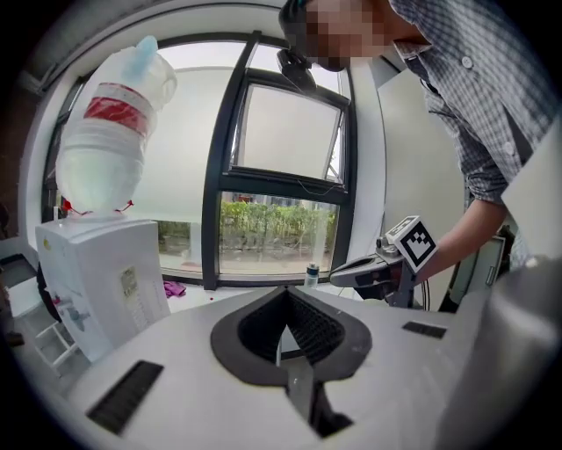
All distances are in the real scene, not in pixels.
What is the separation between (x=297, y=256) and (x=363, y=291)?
0.750m

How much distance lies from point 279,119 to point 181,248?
1130 mm

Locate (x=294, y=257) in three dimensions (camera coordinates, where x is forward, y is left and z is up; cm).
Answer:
(96.0, -8.5, -25.1)

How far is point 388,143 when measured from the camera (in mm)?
580

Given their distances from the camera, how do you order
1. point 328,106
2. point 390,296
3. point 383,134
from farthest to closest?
point 328,106, point 383,134, point 390,296

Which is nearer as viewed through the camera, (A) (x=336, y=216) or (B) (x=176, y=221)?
(B) (x=176, y=221)

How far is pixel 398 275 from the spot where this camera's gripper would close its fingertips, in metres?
0.196

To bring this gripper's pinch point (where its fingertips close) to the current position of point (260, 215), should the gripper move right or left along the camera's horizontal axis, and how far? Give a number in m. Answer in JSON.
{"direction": "left", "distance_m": 0.157}

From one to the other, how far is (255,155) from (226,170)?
0.875 ft

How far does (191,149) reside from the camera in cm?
67.1

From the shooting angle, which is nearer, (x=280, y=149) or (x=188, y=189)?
(x=188, y=189)

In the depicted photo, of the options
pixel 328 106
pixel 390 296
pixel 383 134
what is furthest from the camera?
pixel 328 106

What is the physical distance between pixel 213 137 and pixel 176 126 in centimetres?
37.1

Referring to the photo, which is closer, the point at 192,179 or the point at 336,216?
the point at 192,179

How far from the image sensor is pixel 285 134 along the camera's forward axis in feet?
2.785

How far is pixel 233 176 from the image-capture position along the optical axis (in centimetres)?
69.5

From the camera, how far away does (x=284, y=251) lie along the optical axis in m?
0.933

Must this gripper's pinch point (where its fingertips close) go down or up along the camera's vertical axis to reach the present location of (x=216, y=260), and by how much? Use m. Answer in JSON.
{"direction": "down", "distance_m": 0.167}

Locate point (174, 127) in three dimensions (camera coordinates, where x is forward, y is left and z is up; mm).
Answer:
(609, 721, 645)

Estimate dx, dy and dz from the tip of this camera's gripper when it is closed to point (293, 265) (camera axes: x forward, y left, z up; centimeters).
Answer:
(85.7, -7.2, -26.1)

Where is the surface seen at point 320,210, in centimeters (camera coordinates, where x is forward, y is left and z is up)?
(96.0, -27.4, 10.2)

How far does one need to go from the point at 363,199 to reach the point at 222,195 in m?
0.915

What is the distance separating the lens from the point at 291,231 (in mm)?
925

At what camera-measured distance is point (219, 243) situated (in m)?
0.810

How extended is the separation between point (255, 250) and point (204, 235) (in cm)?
34.8

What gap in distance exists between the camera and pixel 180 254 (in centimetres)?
74.6

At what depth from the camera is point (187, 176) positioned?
2.263 ft
